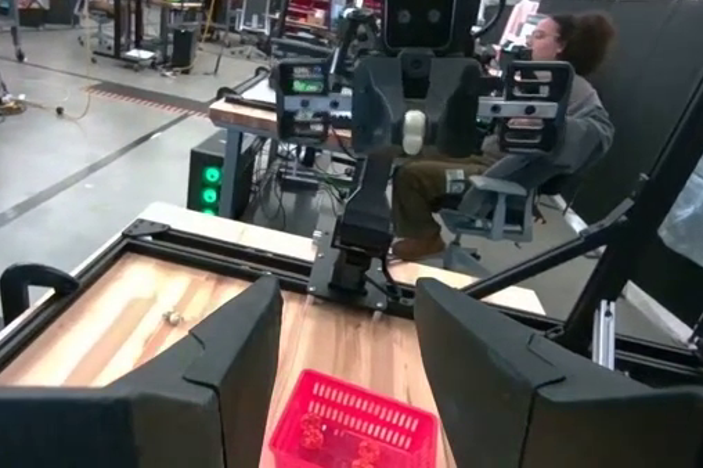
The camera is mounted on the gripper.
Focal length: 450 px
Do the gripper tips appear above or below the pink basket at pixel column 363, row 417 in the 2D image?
In the 2D image, the gripper tips are above the pink basket at pixel column 363, row 417.
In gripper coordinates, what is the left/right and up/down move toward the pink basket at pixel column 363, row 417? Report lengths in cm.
Shift 4.4 cm right and 31.4 cm down.
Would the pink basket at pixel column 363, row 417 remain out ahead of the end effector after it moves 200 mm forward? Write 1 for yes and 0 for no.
1
